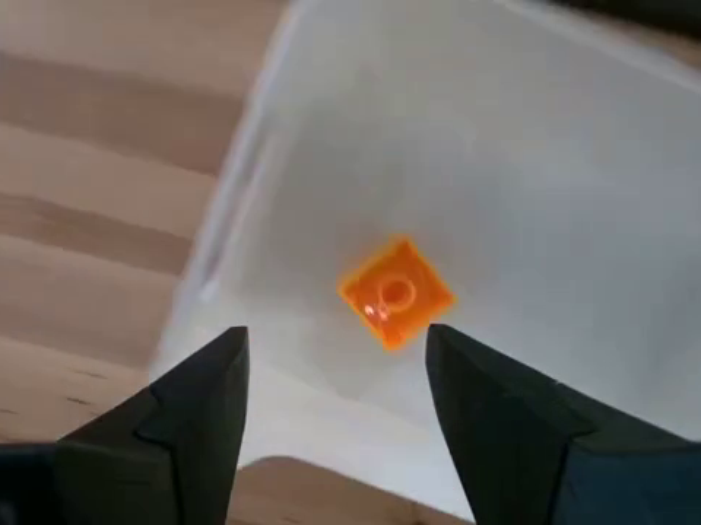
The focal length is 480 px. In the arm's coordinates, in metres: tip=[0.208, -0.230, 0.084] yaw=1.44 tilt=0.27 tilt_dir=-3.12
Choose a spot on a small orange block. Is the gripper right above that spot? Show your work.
Small orange block: at (395, 293)
Going straight down, the gripper lands at: (331, 285)
Offset right in the picture ≈ 0.022 m
Offset up in the picture ≈ 0.001 m
Picture right, in the arm's axes = (cos(yaw), sin(yaw)) = (cos(1.44), sin(1.44)) = (0.130, 0.991)
Picture up, in the arm's axes = (-sin(yaw), cos(yaw)) = (-0.991, 0.130)
Move = offset right * picture right + offset up * picture up = 0.022 * (0.130, 0.991) + 0.001 * (-0.991, 0.130) = (0.002, 0.022) m
Goal = tip + move = (0.208, -0.230) + (0.002, 0.022) = (0.210, -0.208) m
Distance to move = sqrt(0.002^2 + 0.022^2) = 0.022 m
Lined up (within 0.02 m)? 0.022 >= 0.02, so no
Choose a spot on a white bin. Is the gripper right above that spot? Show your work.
White bin: at (581, 206)
Going straight down, the gripper lands at: (331, 285)
Offset right in the picture ≈ 0.102 m
Offset up in the picture ≈ 0.035 m
Picture right, in the arm's axes = (cos(yaw), sin(yaw)) = (cos(1.44), sin(1.44)) = (0.130, 0.991)
Picture up, in the arm's axes = (-sin(yaw), cos(yaw)) = (-0.991, 0.130)
Move = offset right * picture right + offset up * picture up = 0.102 * (0.130, 0.991) + 0.035 * (-0.991, 0.130) = (-0.021, 0.106) m
Goal = tip + move = (0.208, -0.230) + (-0.021, 0.106) = (0.187, -0.124) m
Distance to move = sqrt((-0.021)^2 + 0.106^2) = 0.108 m
Lined up (within 0.02 m)? 0.108 >= 0.02, so no
